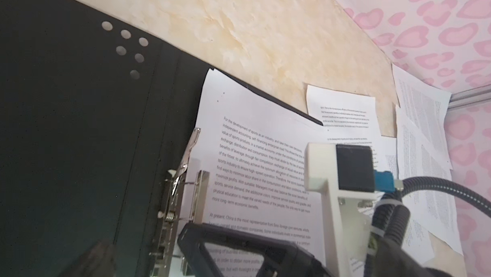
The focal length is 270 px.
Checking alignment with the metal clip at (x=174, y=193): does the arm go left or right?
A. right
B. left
B. left
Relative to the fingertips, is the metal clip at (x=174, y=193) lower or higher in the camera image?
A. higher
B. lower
A. higher
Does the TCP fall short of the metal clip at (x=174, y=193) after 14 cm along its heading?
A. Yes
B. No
B. No
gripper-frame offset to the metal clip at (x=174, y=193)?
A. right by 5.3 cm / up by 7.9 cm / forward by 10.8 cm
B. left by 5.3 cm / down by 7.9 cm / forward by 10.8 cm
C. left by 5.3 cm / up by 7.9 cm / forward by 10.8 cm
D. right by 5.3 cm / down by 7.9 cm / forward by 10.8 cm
B. left by 5.3 cm / down by 7.9 cm / forward by 10.8 cm
